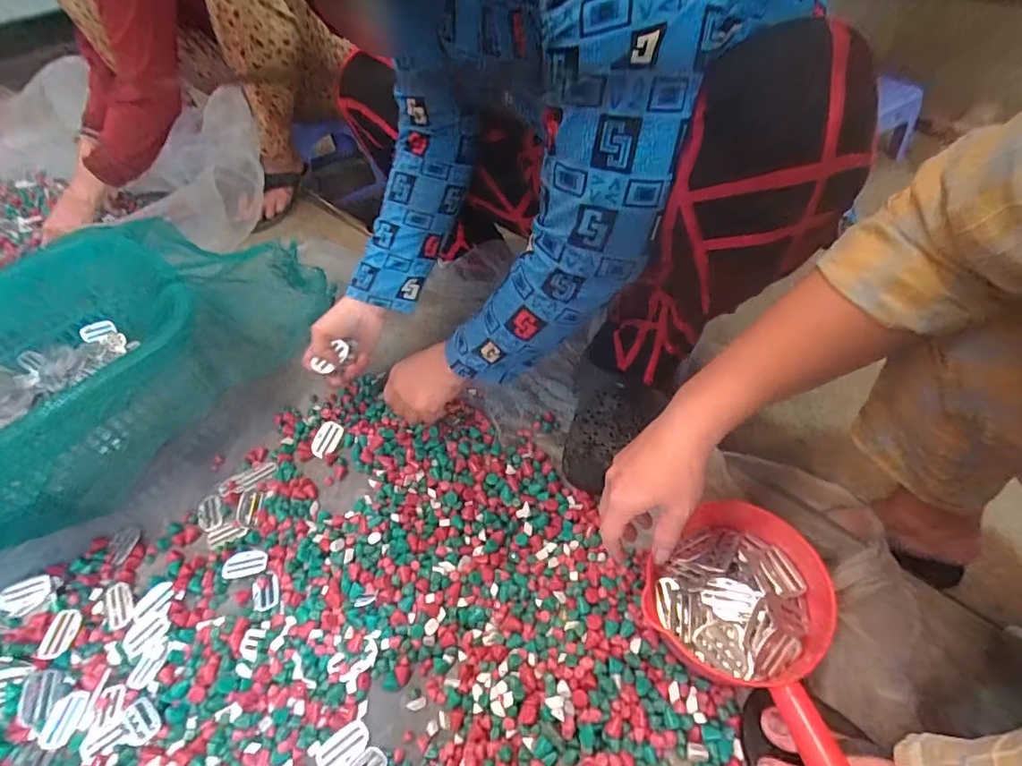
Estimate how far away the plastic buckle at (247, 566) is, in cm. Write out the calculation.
Endpoints: (221, 570), (268, 559)
Actual size: about 5.2 cm
Size in the image = sqrt((268 - 221)^2 + (570 - 559)^2) = 48 px
Focal length: about 520 px
Distance = focal length * actual size / size in the image = 520 * 5.2 / 48 = 56.3 cm
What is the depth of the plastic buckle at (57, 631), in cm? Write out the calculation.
Endpoints: (74, 609), (45, 660)
Actual size: about 6.0 cm
Size in the image = sqrt((74 - 45)^2 + (660 - 609)^2) = 59 px
Distance = focal length * actual size / size in the image = 520 * 6.0 / 59 = 52.9 cm
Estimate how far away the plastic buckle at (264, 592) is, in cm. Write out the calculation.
Endpoints: (266, 573), (266, 611)
Actual size: about 4.0 cm
Size in the image = 611 - 573 = 38 px
Distance = focal length * actual size / size in the image = 520 * 4.0 / 38 = 54.7 cm
